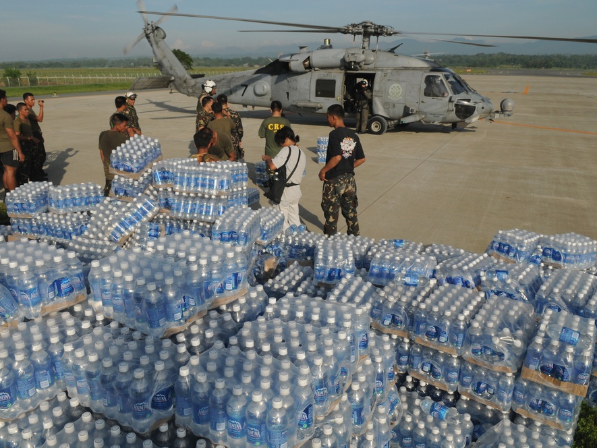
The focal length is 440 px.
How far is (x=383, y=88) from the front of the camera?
676 inches

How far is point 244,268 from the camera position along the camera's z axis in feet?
13.2

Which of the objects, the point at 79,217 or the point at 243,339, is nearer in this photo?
the point at 243,339

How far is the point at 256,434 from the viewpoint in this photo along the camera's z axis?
2.56 m

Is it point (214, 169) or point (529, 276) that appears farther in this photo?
point (214, 169)

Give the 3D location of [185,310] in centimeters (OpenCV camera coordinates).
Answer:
(-90, 68, 346)

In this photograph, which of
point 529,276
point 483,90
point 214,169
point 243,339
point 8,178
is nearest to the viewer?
point 243,339

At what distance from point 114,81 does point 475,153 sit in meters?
51.8

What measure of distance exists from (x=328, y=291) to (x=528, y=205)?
6.86 meters

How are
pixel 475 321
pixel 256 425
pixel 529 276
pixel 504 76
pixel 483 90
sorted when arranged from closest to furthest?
pixel 256 425, pixel 475 321, pixel 529 276, pixel 483 90, pixel 504 76

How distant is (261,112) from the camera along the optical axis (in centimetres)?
2598

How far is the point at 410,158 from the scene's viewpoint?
14.3 metres

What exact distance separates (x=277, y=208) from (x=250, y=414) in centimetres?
482

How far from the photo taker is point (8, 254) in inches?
152

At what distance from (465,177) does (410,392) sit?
9.11 metres

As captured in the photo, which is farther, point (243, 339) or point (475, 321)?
point (475, 321)

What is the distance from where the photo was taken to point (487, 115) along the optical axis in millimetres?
17556

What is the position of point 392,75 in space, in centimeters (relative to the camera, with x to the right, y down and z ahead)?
(369, -581, 1701)

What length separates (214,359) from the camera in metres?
2.95

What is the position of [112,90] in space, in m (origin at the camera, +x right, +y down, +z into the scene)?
(-17.32, -12.45, 40.45)

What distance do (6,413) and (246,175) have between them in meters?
4.96

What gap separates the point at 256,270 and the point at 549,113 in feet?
86.8

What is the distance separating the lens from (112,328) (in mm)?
3380
